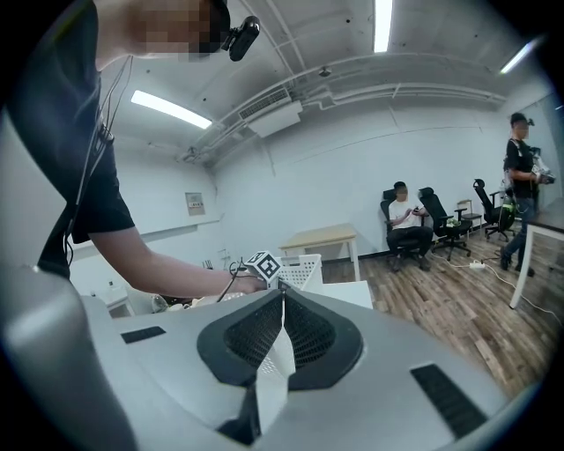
I need the actual distance from the spot at (338, 185) to the spot at (225, 244), not the on-screen one.
1) 3.1 m 2) 5.6 m
=> 1) 3.1 m
What's the depth of the spot at (338, 185) in this frame?
1) 1.3 m 2) 2.3 m
=> 2) 2.3 m
Is the separation between the spot at (225, 244) and the camera under 6.4 m?
1) No 2) Yes
=> 2) Yes
Which has the larger depth value, the spot at (385, 303) or the spot at (330, 129)?
1) the spot at (330, 129) 2) the spot at (385, 303)
=> 1) the spot at (330, 129)
For this image, determine the depth of the spot at (271, 232).
1) 3.0 m 2) 2.0 m
=> 1) 3.0 m
What's the distance between the spot at (263, 227) and the spot at (385, 303)?
1) 7.4 m 2) 2.6 m 3) 1.5 m 4) 4.4 m
=> 2) 2.6 m
From the viewpoint of this shot, is the spot at (312, 109) under 0.94 m away?
1) Yes 2) No
=> 2) No
